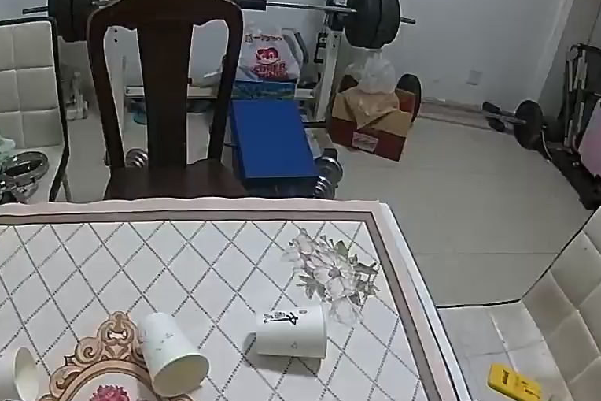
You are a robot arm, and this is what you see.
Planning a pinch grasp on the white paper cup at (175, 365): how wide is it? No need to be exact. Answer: I'd say 61mm.
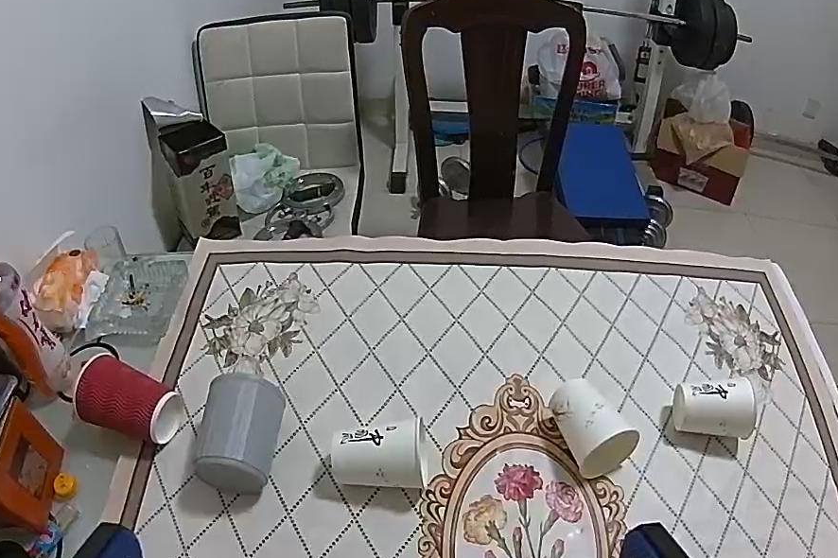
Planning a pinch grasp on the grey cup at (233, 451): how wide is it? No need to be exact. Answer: I'd say 78mm.
